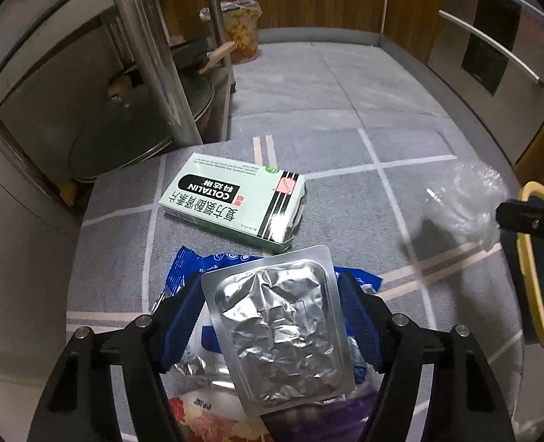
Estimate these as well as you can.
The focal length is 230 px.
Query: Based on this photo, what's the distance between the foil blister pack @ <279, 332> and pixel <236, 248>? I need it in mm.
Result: My estimate is 108 millimeters.
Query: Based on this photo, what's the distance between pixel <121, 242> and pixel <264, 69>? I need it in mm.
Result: My estimate is 914 millimeters.
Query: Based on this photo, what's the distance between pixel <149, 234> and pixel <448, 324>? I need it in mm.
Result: My estimate is 302 millimeters.
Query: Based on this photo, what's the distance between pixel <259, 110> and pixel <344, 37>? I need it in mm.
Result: My estimate is 896 millimeters.
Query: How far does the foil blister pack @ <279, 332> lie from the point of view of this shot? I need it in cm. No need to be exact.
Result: Around 10 centimeters.
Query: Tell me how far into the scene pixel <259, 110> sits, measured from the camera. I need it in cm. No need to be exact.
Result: Somewhere near 67 centimeters.
